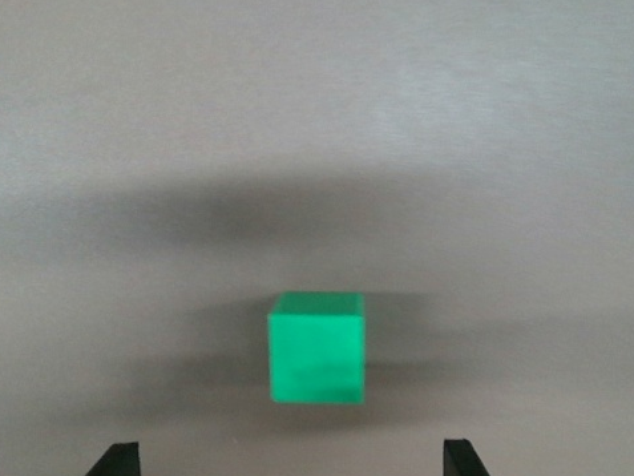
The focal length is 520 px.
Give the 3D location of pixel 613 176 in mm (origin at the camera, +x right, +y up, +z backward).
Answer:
(119, 25, -204)

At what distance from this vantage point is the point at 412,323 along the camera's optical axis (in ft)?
0.73

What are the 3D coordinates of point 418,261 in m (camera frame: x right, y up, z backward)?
(0.043, -0.010, -0.217)

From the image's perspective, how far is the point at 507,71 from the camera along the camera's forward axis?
202 mm

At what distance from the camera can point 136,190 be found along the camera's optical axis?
8.72 inches

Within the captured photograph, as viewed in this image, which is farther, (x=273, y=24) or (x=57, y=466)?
(x=57, y=466)

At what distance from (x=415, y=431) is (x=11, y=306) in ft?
0.63

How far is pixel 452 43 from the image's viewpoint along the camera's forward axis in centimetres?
20.2

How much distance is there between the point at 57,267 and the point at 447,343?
176 millimetres

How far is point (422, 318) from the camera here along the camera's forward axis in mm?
220

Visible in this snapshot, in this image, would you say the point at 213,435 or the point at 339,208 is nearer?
the point at 339,208

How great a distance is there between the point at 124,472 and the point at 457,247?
0.15 meters

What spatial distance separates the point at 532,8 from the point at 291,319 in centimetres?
15.0

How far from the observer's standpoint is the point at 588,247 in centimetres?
21.0

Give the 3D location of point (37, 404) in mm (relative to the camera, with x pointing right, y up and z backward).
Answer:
(-133, -79, -242)

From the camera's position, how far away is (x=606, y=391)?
8.61 inches

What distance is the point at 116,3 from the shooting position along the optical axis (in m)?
0.21

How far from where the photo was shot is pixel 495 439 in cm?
22.6

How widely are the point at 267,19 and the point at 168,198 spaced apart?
83mm

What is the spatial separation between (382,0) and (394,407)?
6.70 inches
